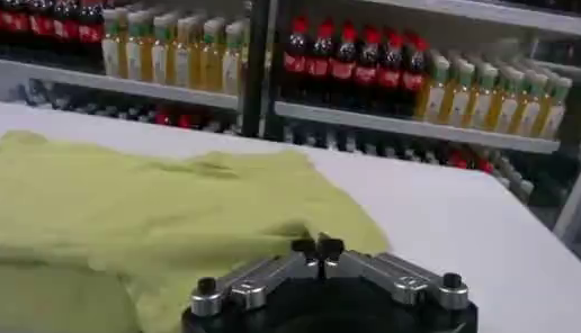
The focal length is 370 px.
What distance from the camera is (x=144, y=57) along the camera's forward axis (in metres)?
1.149

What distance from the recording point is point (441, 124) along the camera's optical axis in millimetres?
1140

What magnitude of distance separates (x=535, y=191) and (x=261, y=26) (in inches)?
41.51

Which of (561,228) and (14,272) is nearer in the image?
(14,272)

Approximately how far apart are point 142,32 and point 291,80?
46.8cm

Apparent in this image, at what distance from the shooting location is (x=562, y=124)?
1.107 meters

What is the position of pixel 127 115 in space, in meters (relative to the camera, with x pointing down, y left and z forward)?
(-0.177, 0.562, 1.316)

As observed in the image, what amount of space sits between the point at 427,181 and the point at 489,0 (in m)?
0.741

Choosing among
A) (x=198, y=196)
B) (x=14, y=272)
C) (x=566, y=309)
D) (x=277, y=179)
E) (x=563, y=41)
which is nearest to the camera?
(x=14, y=272)

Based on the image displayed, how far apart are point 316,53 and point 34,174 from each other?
32.69 inches

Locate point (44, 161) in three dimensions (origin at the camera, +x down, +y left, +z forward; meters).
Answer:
(-0.006, 0.314, 0.489)

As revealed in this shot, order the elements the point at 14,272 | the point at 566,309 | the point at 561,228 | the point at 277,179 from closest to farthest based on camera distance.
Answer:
the point at 14,272 → the point at 566,309 → the point at 277,179 → the point at 561,228

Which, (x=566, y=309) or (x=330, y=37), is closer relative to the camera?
(x=566, y=309)

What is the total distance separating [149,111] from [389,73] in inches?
33.18

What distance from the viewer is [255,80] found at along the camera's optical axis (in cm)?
103.7

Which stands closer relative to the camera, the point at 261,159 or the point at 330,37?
the point at 261,159

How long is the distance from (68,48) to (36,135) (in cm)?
76.1

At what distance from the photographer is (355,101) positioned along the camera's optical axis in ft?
3.784

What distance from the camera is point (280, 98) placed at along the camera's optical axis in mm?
1146

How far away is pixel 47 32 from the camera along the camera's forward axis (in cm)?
113.7

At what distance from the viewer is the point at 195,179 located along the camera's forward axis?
0.497m

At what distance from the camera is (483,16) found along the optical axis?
1.003 meters

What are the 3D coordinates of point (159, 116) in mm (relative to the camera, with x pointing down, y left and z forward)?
(-165, 430, 1247)
